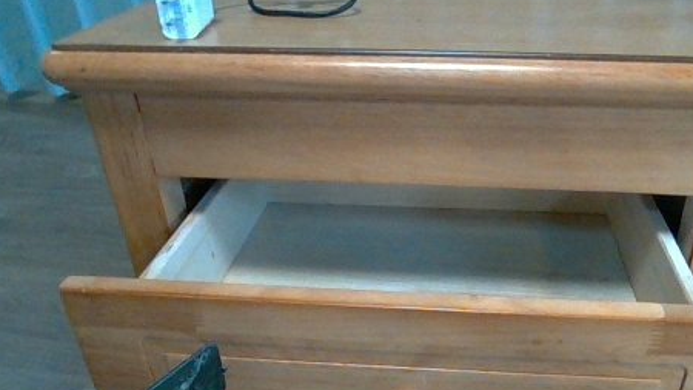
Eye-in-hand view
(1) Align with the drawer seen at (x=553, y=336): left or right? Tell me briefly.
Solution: Aligning the TCP with the drawer seen at (x=553, y=336) requires a shift to the right.
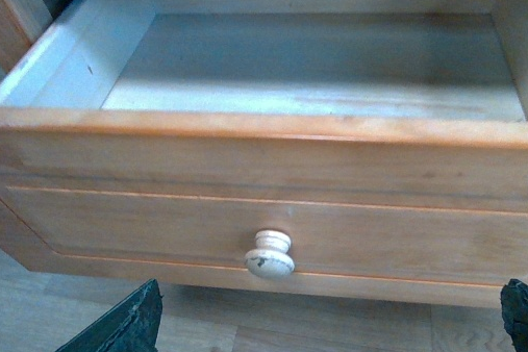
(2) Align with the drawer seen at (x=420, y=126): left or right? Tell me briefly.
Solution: Aligning the TCP with the drawer seen at (x=420, y=126) requires a shift to the right.
